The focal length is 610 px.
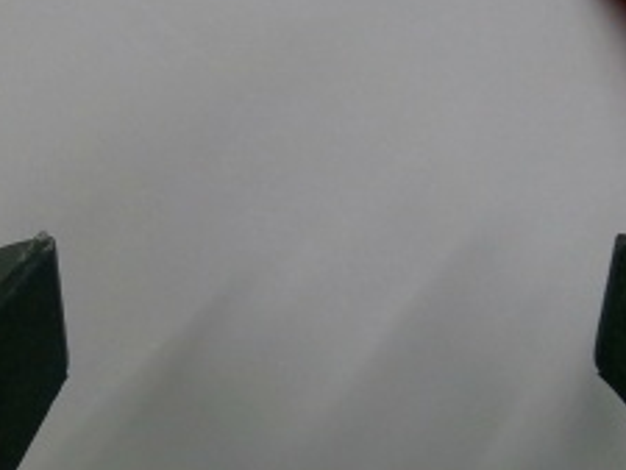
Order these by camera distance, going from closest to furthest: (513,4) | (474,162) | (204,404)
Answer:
(204,404) < (474,162) < (513,4)

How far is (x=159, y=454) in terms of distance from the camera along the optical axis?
0.116 meters

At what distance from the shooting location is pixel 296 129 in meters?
0.148

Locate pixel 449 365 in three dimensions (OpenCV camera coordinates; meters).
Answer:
(0.026, 0.026, 0.121)

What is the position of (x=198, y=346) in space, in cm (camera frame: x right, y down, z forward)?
(-2.4, 2.3, 12.5)

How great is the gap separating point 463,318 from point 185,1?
0.116m

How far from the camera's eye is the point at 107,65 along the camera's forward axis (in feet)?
0.526

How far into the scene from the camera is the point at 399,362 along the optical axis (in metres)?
0.122

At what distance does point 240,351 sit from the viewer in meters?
0.124

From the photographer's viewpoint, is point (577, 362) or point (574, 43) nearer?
point (577, 362)

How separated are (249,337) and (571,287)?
0.218ft

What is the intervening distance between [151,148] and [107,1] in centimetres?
5.6

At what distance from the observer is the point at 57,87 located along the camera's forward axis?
6.21 inches

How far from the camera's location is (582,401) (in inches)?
4.61

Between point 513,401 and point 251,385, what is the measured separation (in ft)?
0.165

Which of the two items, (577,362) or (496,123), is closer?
(577,362)

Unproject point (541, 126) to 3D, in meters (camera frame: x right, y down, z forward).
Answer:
(0.053, -0.025, 0.144)

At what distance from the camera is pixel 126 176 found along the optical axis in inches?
5.68

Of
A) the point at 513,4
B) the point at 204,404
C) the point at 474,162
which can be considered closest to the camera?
the point at 204,404

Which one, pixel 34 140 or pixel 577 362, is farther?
pixel 34 140

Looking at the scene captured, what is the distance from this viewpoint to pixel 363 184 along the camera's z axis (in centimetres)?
14.0

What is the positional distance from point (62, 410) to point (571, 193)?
11.8 centimetres
